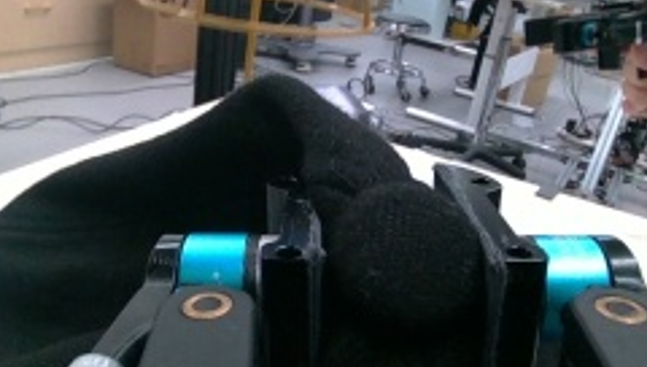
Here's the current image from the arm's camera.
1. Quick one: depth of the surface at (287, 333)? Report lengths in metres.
0.08 m
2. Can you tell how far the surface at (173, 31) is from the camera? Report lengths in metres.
3.00 m
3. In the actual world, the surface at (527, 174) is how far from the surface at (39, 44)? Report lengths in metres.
2.33 m
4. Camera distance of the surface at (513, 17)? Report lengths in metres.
2.42 m
